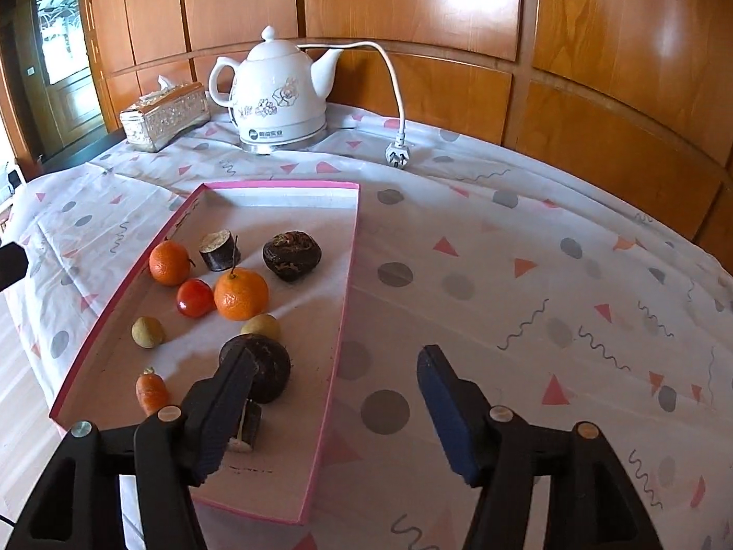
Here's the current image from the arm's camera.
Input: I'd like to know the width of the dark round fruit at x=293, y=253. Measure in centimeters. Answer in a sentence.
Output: Measured across, the dark round fruit at x=293, y=253 comes to 4.3 cm.
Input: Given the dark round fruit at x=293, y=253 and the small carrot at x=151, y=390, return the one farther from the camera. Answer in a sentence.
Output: In terms of distance to the camera, between the dark round fruit at x=293, y=253 and the small carrot at x=151, y=390 the larger belongs to the dark round fruit.
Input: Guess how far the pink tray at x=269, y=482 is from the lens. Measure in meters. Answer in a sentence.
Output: The pink tray at x=269, y=482 is at a depth of 0.149 m.
